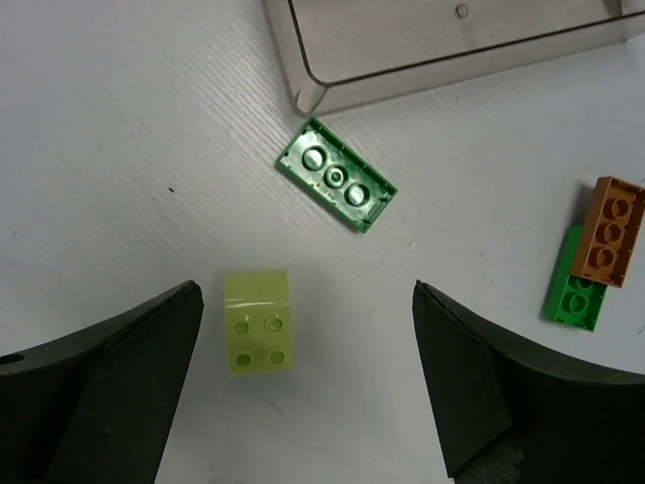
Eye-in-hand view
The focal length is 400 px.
Up or down in the image: which way must the bright green lego at (256, 296) move to reach the orange lego at (615, 216)?
a. down
b. up

b.

Tell me which way the orange lego at (615, 216) should move sideways to be centred in the frame.
a. left
b. right

a.

Where is the bright green lego at (256, 296) relative to the orange lego at (615, 216) in the image, left or right?
a. right
b. left

b.

